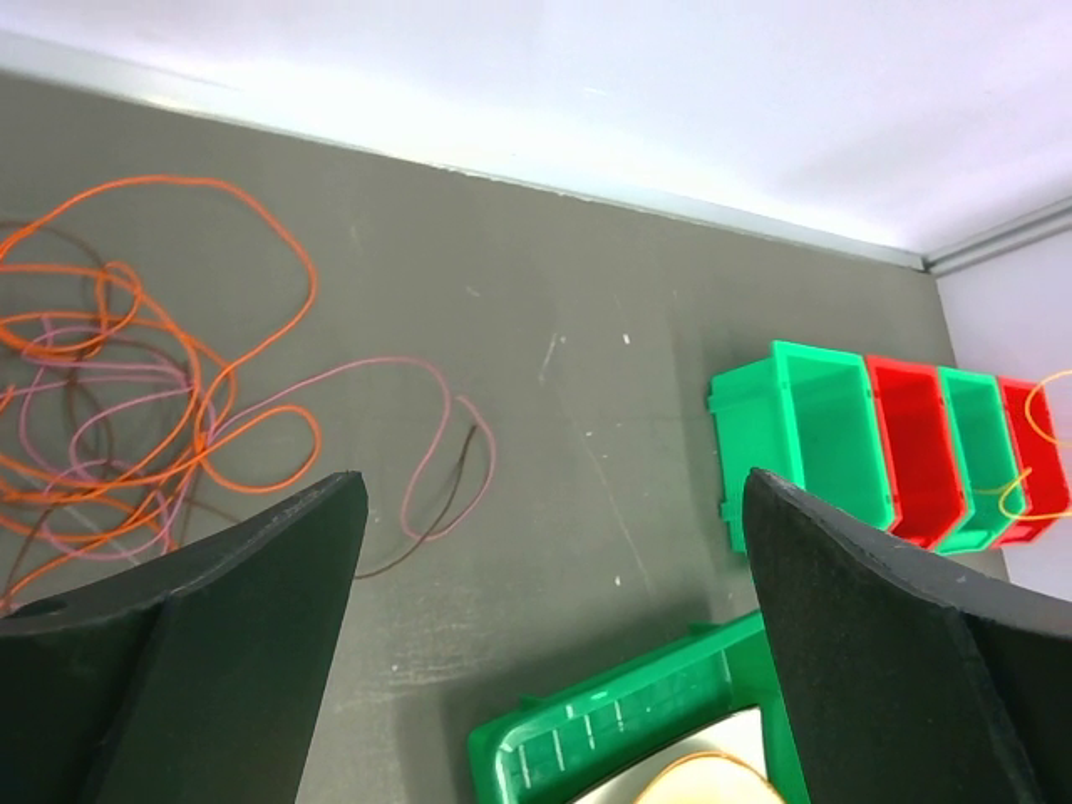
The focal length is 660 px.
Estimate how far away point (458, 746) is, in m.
0.379
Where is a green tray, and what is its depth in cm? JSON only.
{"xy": [773, 402], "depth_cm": 49.8}
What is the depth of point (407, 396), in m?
0.411
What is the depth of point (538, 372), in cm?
46.9
